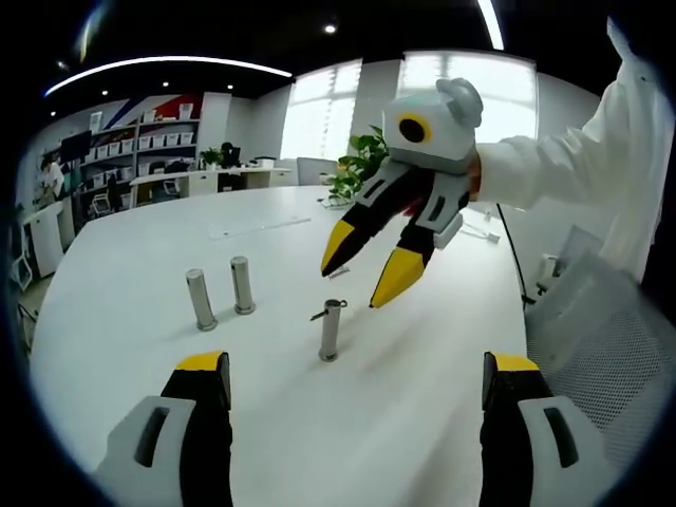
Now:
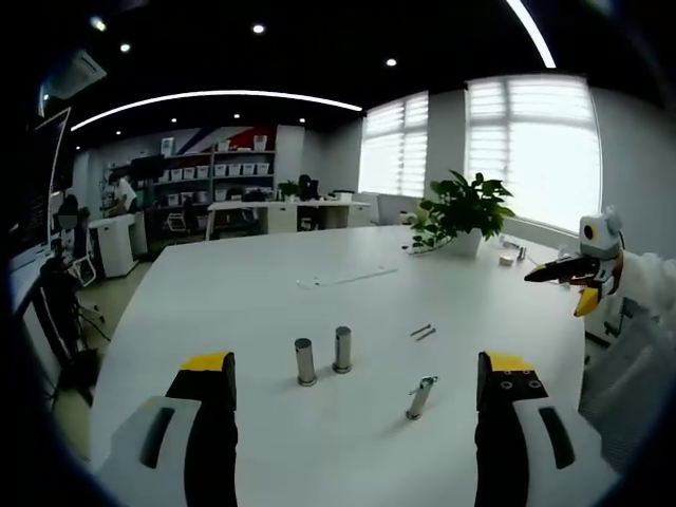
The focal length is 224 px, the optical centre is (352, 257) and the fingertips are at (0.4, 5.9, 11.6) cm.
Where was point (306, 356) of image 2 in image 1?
[201, 295]
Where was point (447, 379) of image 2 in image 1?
[364, 316]
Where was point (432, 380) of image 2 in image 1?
[340, 305]
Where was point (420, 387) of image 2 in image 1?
[325, 311]
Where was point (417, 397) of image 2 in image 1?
[326, 329]
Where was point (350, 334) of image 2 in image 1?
[246, 264]
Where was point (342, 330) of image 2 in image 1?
[237, 259]
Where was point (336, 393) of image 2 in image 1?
[239, 335]
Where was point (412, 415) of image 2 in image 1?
[326, 356]
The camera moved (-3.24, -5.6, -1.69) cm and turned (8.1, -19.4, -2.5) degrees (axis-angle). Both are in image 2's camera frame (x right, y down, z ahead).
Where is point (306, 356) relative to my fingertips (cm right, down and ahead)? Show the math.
In image 1: (201, 295)
Lens distortion: too large to triangulate
Depth: about 23.2 cm
Right of the camera: about -5.2 cm
Down from the camera: about 11.2 cm
Offset = (right, down, depth) - fingertips = (-5.2, 11.2, 23.2) - (0.4, 5.9, 11.6) = (-5.6, 5.3, 11.6) cm
Would the fingertips close on that exact spot? no
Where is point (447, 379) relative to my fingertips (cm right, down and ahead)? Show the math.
In image 1: (364, 316)
Lens distortion: too large to triangulate
Depth: about 25.5 cm
Right of the camera: about 13.1 cm
Down from the camera: about 16.8 cm
Offset = (right, down, depth) - fingertips = (13.1, 16.8, 25.5) - (0.4, 5.9, 11.6) = (12.7, 10.9, 13.9) cm
Would the fingertips close on that exact spot? no
